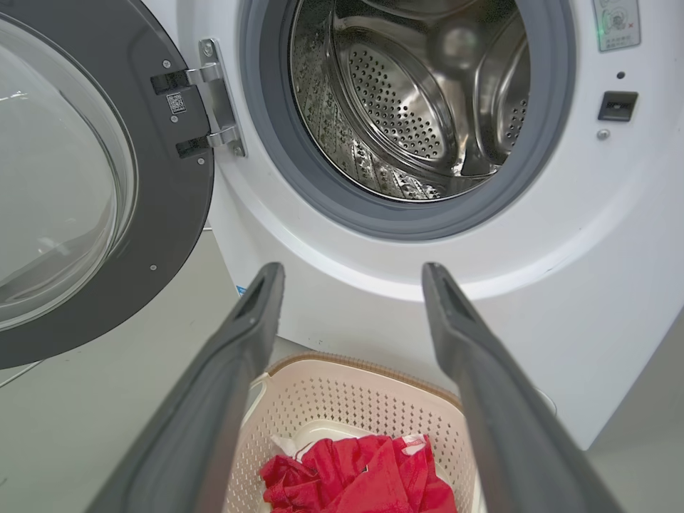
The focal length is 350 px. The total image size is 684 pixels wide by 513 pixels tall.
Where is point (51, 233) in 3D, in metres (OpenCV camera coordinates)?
(-0.310, -0.025, 0.371)

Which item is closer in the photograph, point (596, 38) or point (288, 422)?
point (596, 38)

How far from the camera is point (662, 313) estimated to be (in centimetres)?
31.7

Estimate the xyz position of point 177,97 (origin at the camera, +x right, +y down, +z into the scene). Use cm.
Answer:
(-18.7, -18.0, 39.5)

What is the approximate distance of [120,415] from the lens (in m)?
0.652

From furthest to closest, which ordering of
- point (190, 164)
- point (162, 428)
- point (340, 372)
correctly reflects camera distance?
point (340, 372) → point (190, 164) → point (162, 428)

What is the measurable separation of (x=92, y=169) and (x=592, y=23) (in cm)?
46.2

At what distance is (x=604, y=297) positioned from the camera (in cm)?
33.5

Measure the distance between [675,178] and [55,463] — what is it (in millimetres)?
912

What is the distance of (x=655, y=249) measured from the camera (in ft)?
0.944

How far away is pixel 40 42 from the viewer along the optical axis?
0.303 m

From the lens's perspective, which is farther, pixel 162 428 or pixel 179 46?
pixel 179 46

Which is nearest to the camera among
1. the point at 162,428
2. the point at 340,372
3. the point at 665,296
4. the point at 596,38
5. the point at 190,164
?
the point at 162,428

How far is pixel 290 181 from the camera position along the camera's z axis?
474mm

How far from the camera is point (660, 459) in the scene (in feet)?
1.589

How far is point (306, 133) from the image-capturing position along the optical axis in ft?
1.593

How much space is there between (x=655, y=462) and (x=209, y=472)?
0.683m

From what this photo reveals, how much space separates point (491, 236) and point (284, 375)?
342 mm

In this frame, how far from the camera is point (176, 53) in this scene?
0.382 meters

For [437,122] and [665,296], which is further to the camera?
[437,122]

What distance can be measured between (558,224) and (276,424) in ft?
1.495

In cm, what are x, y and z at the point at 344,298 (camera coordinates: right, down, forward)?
(0.2, 6.3, 53.1)

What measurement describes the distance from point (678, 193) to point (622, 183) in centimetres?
3.9
